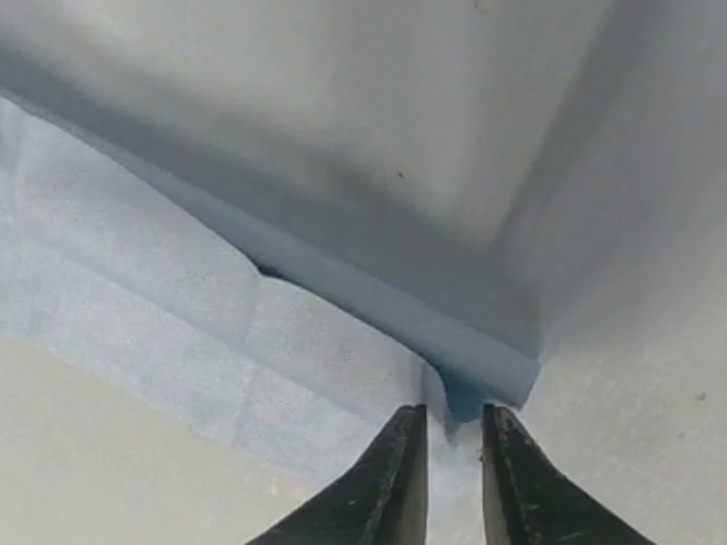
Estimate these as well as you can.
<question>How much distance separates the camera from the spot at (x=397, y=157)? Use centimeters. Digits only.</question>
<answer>14.8</answer>
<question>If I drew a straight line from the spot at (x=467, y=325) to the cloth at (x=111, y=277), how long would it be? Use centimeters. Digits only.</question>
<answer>7.8</answer>
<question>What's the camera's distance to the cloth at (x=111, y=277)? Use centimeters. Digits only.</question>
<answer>17.7</answer>
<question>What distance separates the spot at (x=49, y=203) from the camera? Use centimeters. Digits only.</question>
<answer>17.4</answer>
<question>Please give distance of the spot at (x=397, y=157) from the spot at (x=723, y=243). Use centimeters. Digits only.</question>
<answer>6.1</answer>
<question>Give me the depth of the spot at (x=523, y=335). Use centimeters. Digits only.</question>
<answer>15.4</answer>
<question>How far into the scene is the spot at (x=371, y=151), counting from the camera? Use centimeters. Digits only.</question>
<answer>15.0</answer>
